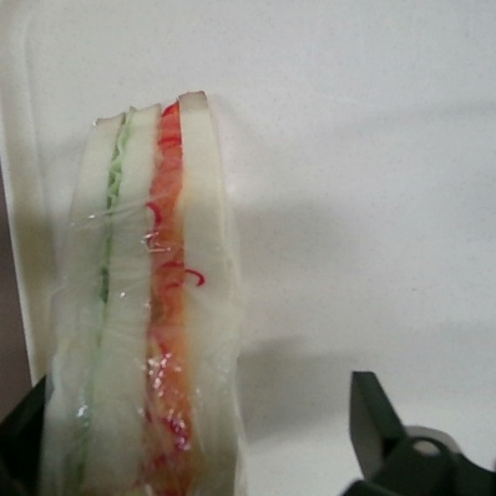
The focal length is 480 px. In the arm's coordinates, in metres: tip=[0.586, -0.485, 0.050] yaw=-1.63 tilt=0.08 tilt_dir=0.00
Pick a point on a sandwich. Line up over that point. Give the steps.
Sandwich: pixel (151, 317)
Spot straight below the gripper: (216, 379)
Error right in the picture ≈ -0.015 m
Error up in the picture ≈ 0.031 m
Picture right, in the arm's axes = (cos(yaw), sin(yaw)) = (cos(-1.63), sin(-1.63)) = (-0.059, -0.998)
Picture up, in the arm's axes = (-sin(yaw), cos(yaw)) = (0.998, -0.059)
Move = error right × picture right + error up × picture up = -0.015 × (-0.059, -0.998) + 0.031 × (0.998, -0.059) = (0.032, 0.013) m
New position = tip + move = (0.586, -0.485) + (0.032, 0.013) = (0.618, -0.472) m
Distance to move = √(0.032² + 0.013²) = 0.035 m
Lined up to begin with (within 0.02 m)? 0.035 ≥ 0.02, so no
